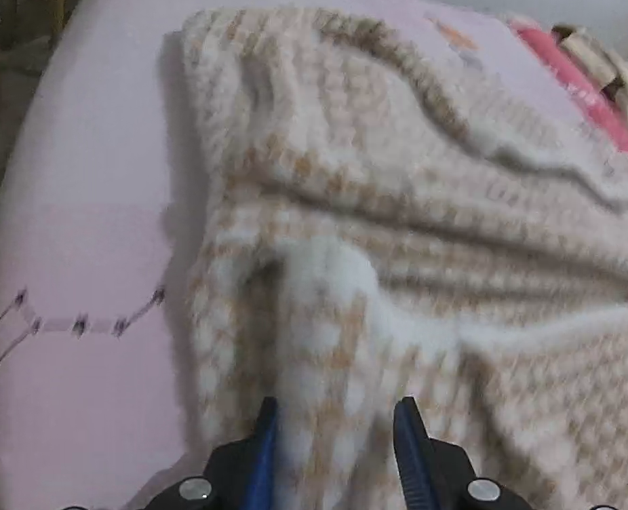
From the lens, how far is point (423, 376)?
0.444 feet

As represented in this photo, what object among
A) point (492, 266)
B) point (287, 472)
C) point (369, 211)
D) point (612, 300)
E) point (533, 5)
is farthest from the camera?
point (533, 5)

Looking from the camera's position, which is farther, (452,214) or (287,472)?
(452,214)

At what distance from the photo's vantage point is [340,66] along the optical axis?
203mm

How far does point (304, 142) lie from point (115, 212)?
0.076 m

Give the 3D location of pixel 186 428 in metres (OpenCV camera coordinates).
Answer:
(-0.039, 0.052, 0.115)

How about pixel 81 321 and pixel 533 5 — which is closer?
pixel 81 321

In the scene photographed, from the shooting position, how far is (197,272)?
13.1 centimetres

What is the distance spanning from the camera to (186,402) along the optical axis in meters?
0.120

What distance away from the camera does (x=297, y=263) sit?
12.7cm

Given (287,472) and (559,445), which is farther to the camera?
(559,445)

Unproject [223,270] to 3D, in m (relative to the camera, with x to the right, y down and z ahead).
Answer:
(-0.028, 0.004, 0.129)

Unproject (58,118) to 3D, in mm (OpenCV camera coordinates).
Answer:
(-122, -70, 166)

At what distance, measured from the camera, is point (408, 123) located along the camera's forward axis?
208mm

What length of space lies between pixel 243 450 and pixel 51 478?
64mm

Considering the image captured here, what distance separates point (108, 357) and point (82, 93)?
14.2 cm

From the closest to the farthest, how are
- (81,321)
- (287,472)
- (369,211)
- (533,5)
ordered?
1. (287,472)
2. (81,321)
3. (369,211)
4. (533,5)

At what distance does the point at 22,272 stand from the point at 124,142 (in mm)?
76

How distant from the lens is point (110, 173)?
158 mm

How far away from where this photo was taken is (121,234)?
0.144 m

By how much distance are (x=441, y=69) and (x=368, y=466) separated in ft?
0.812

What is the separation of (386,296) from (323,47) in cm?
14.6

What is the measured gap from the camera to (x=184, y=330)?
0.437ft
